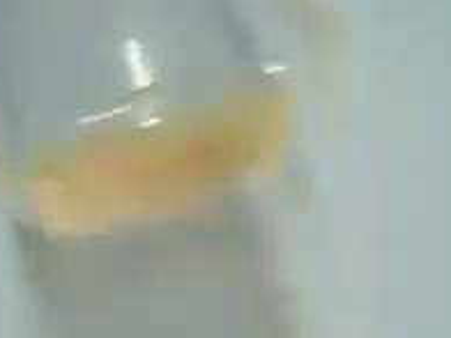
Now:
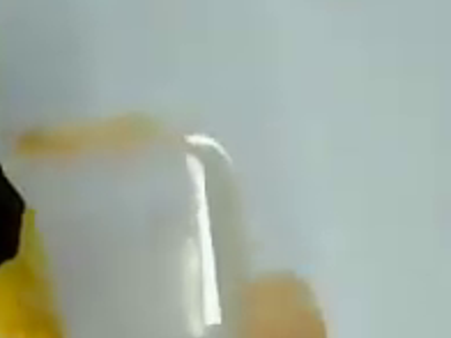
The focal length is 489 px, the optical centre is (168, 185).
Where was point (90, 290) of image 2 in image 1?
out of view
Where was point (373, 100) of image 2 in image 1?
out of view
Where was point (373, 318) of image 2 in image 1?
out of view
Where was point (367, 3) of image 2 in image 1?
out of view
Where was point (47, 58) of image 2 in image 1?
out of view
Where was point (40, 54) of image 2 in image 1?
out of view
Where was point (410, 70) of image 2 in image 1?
out of view
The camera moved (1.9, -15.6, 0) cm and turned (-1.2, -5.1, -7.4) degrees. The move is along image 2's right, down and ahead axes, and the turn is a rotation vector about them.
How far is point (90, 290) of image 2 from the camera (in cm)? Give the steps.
Match in image 1: out of view, so can't triangulate
Depth ≈ 22.0 cm
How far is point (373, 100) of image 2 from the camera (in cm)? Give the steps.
Match in image 1: out of view, so can't triangulate
Depth ≈ 23.6 cm
